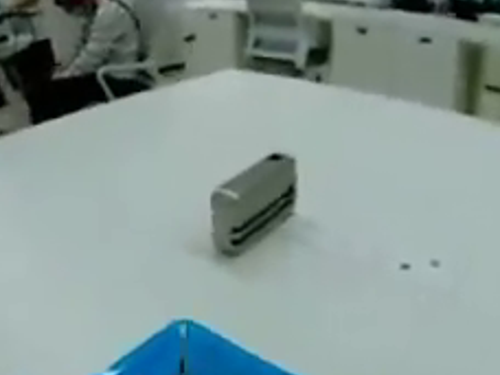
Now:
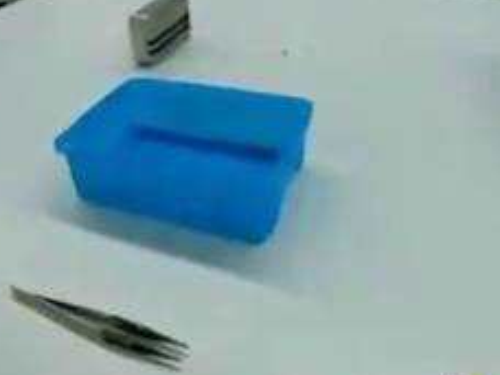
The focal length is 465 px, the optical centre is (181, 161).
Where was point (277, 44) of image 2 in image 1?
[396, 245]
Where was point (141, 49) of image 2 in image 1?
[223, 237]
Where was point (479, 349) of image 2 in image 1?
out of view
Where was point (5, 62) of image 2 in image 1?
[69, 196]
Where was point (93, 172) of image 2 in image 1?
out of view
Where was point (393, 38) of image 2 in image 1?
out of view
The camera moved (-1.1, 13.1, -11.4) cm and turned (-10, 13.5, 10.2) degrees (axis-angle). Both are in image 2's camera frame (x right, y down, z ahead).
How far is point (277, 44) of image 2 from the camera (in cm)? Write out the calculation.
Match in image 1: (396, 245)
Lens distortion: too large to triangulate
Estimated depth ~ 59.9 cm
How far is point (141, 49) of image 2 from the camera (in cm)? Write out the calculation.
Match in image 1: (223, 237)
Lens distortion: small
With the camera's turn undone = (223, 237) rotated by (10, -13.5, -10.2) degrees = (119, 157)
Disparity in y = 157 - 49 = 108 px
Pixels from centre = 157 - 161 = -4 px
Depth = (focal length * move down - pixels from centre * move ahead) / disparity = (465 * 13.1 - (-4) * (-11.4)) / 108 = (6091.5 - 45.6) / 108 = 6045.9 / 108 = 56.0 cm
